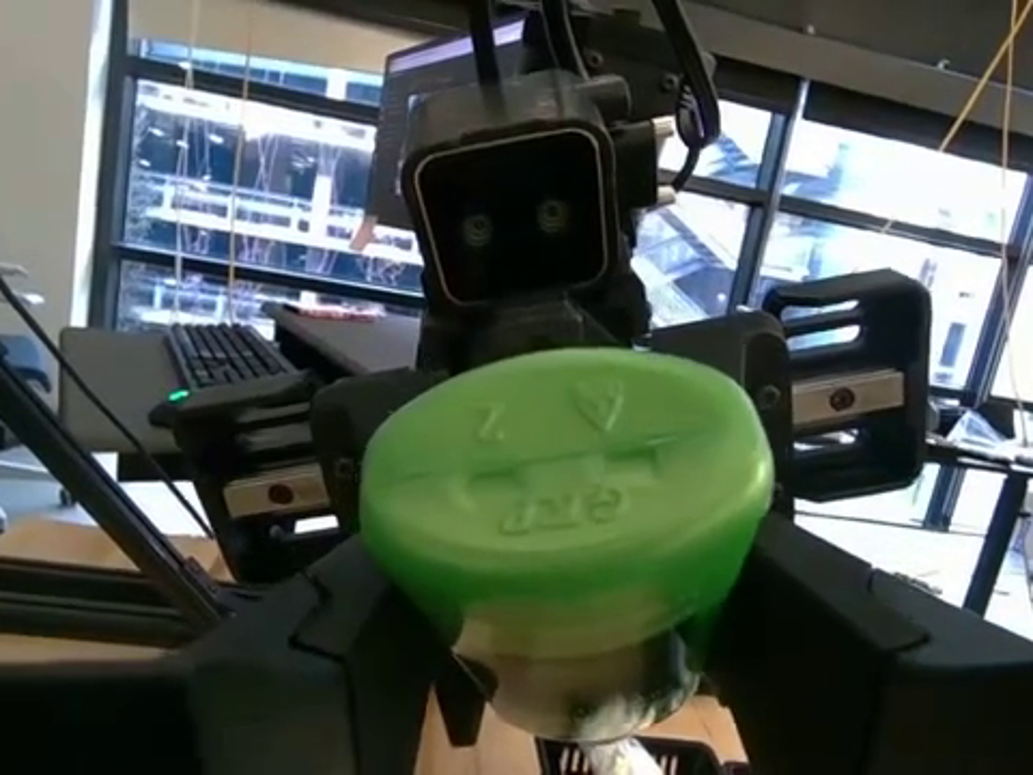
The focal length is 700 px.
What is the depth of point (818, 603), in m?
0.068
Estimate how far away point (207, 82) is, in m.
3.069
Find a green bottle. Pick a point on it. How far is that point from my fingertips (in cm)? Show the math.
Where the fingertips would meet: pixel (578, 507), depth ≈ 10.9 cm
Green bottle: pixel (569, 472), depth ≈ 6.8 cm
Forward = object depth - fingertip depth = 6.8 - 10.9 = -4.1 cm
Right of the fingertips ≈ -0.5 cm
Down from the fingertips ≈ -1.0 cm
Straight-line distance = √(forward² + right² + down²) = √((-4.1)² + (-0.5)² + (-1.0)²) = 4.2 cm
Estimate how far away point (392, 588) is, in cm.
7.3
